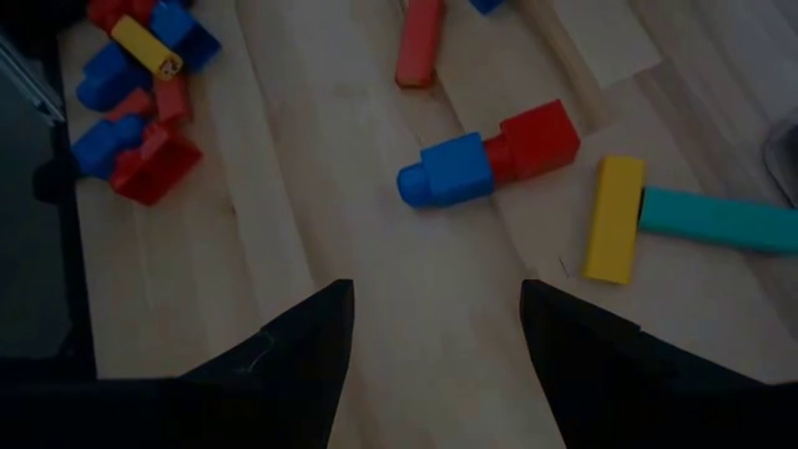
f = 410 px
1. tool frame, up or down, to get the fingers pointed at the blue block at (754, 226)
down
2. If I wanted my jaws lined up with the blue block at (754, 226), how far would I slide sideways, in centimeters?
right: 18.0
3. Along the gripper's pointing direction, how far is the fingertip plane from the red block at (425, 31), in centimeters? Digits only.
22.7
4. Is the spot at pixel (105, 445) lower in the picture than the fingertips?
yes
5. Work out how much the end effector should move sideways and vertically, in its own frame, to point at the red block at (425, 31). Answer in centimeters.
right: 0.6, up: 8.5
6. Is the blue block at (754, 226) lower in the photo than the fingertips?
no
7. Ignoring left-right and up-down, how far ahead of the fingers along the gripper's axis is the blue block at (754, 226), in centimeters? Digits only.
10.8
